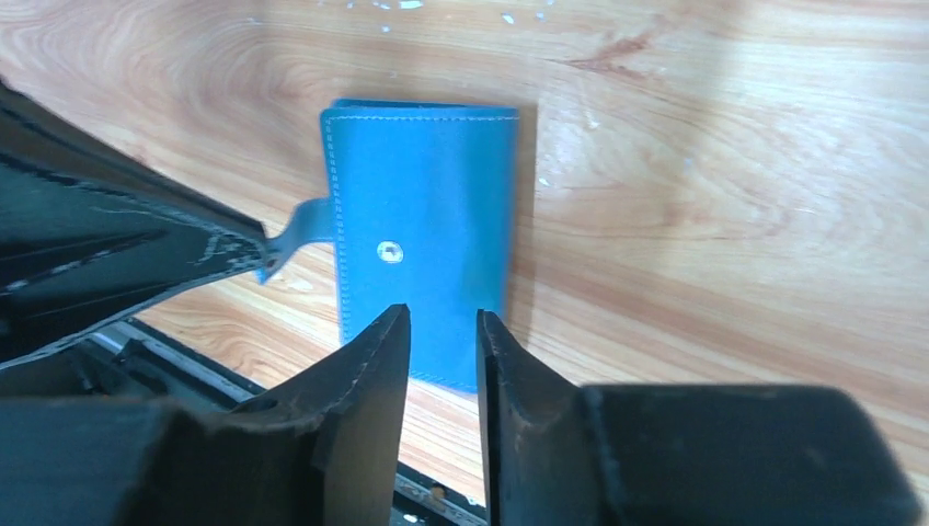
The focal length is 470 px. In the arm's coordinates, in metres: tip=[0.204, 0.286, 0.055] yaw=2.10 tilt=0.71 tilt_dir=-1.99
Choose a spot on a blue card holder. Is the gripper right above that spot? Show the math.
Blue card holder: pixel (414, 216)
Where the gripper would land: (481, 285)
Error right in the picture ≈ -0.023 m
Error up in the picture ≈ 0.025 m
Picture right, in the arm's axes = (cos(yaw), sin(yaw)) = (cos(2.10), sin(2.10)) = (-0.505, 0.863)
Picture up, in the arm's axes = (-sin(yaw), cos(yaw)) = (-0.863, -0.505)
Move = error right * picture right + error up * picture up = -0.023 * (-0.505, 0.863) + 0.025 * (-0.863, -0.505) = (-0.010, -0.032) m
Goal = tip + move = (0.204, 0.286) + (-0.010, -0.032) = (0.194, 0.254) m
Length of the move = sqrt((-0.010)^2 + (-0.032)^2) = 0.034 m
Lined up (within 0.02 m)? 0.034 >= 0.02, so no
